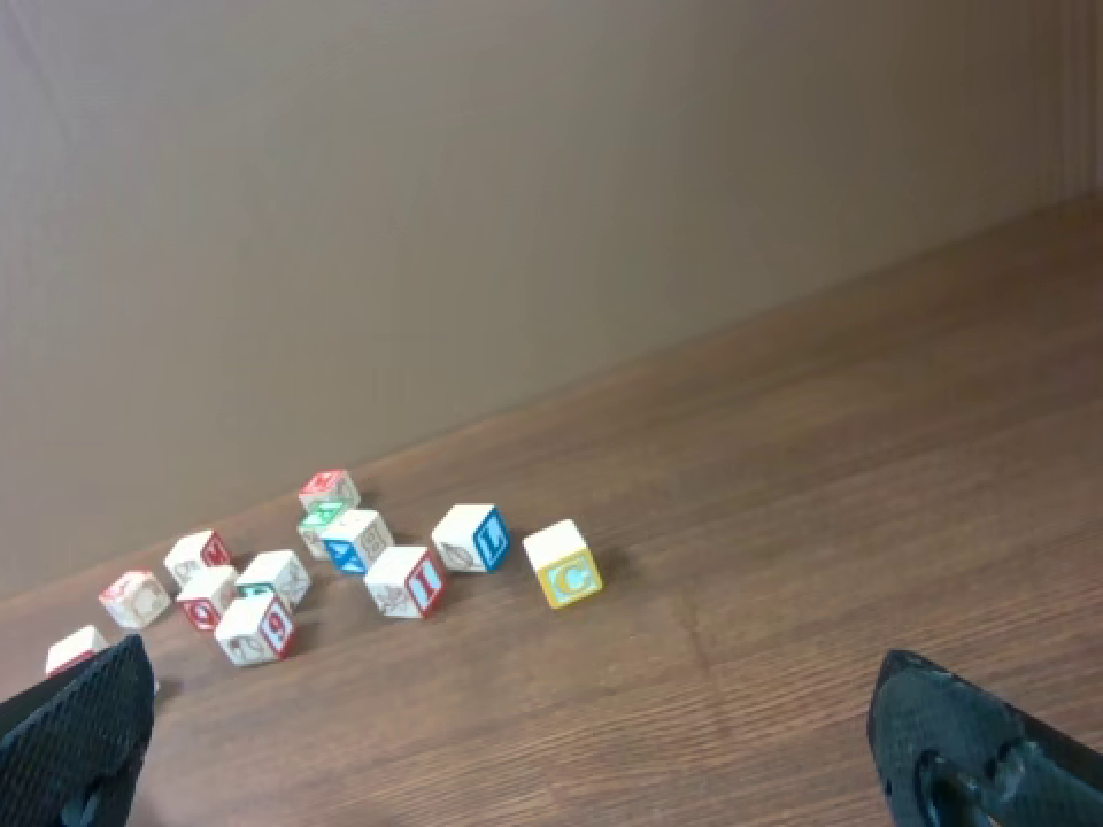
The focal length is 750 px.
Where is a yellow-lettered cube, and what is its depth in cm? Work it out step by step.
Position in the image: (561, 561)
Edges: (548, 530), (578, 597)
Span in pixels = sqrt((578 - 548)**2 + (597 - 530)**2) = 73 px
True span ~ 3.8 cm
Depth = focal length * true span / span in pixels = 750 * 3.8 / 73 = 39.0 cm
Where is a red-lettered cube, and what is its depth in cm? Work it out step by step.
Position in the image: (205, 598)
Edges: (191, 618), (231, 565)
Span in pixels = sqrt((231 - 191)**2 + (618 - 565)**2) = 66 px
True span ~ 4.1 cm
Depth = focal length * true span / span in pixels = 750 * 4.1 / 66 = 46.6 cm
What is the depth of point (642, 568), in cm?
39.6
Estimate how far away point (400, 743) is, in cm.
34.9
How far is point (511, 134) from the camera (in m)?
0.56
